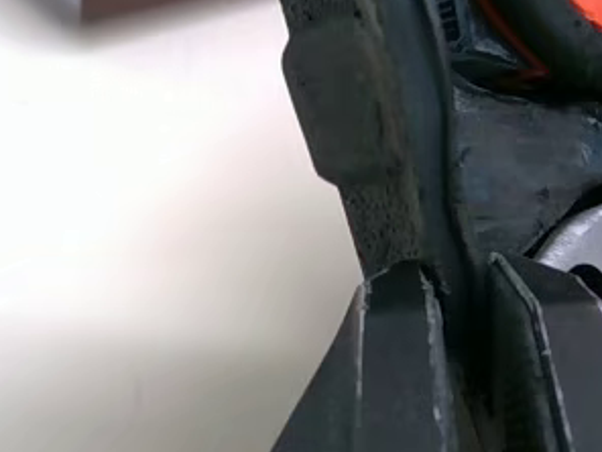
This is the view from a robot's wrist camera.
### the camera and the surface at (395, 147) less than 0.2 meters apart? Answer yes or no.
yes

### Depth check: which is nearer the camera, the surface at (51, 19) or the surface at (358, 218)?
the surface at (358, 218)

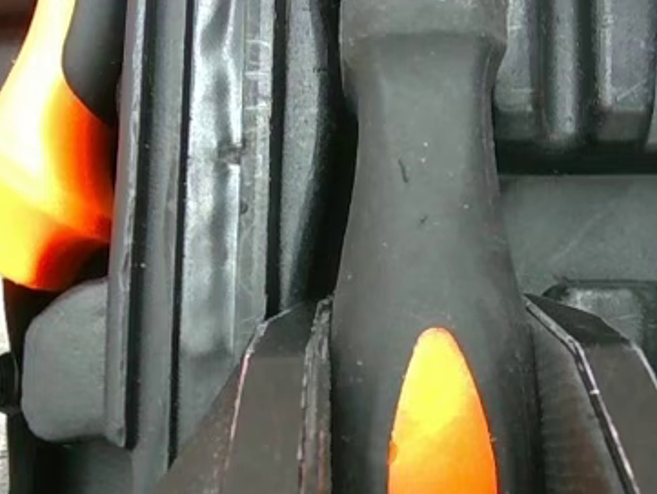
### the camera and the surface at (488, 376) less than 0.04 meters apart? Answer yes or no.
no

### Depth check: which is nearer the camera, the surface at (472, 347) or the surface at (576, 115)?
the surface at (472, 347)

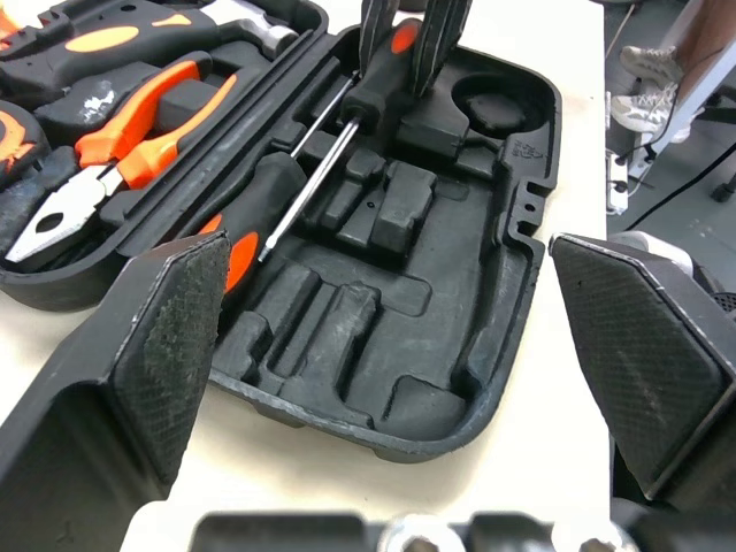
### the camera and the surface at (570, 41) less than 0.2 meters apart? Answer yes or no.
no

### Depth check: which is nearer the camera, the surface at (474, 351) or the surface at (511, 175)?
the surface at (474, 351)

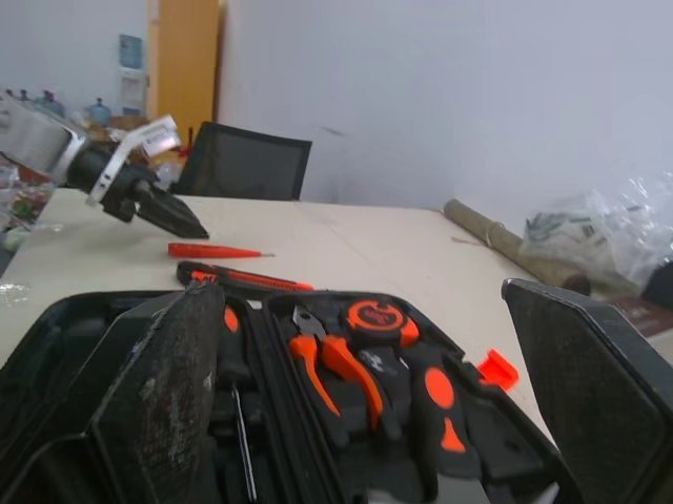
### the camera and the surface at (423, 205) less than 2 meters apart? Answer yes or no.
yes

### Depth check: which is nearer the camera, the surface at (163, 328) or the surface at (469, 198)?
the surface at (163, 328)

